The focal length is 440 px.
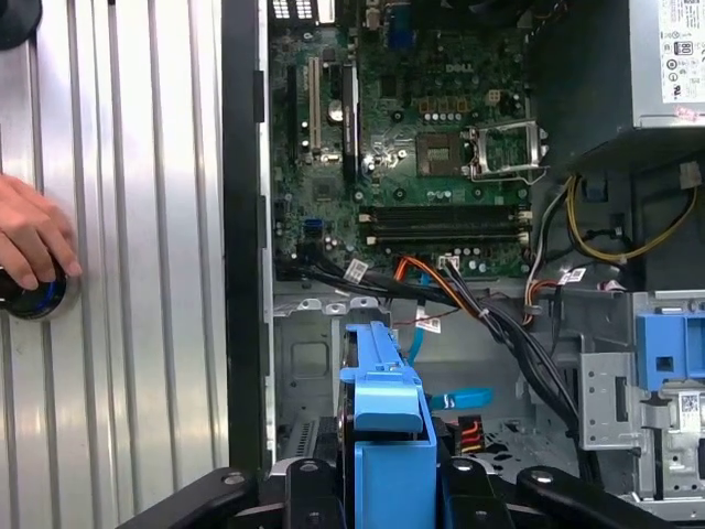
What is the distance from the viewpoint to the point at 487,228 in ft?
1.335

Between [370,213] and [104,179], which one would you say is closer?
[370,213]

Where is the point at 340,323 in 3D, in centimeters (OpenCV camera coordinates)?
(-0.6, 3.5, 28.2)

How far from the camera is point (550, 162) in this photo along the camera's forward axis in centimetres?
39.1

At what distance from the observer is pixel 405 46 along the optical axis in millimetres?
422

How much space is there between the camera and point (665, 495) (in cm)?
27.4

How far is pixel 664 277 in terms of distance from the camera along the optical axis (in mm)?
395

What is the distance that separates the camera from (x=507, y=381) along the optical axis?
1.426ft

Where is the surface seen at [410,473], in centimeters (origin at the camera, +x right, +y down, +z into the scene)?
(1.5, 5.1, 11.0)

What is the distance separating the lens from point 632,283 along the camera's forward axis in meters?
0.413

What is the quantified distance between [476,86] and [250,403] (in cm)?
35.4

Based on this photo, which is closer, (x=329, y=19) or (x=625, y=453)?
(x=625, y=453)

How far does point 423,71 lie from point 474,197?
132mm

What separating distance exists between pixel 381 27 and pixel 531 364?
332 millimetres

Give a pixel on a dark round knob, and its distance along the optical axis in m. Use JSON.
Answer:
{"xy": [39, 300], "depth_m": 0.397}

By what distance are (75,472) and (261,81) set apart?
41.6 cm

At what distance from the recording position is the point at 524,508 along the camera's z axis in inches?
4.13
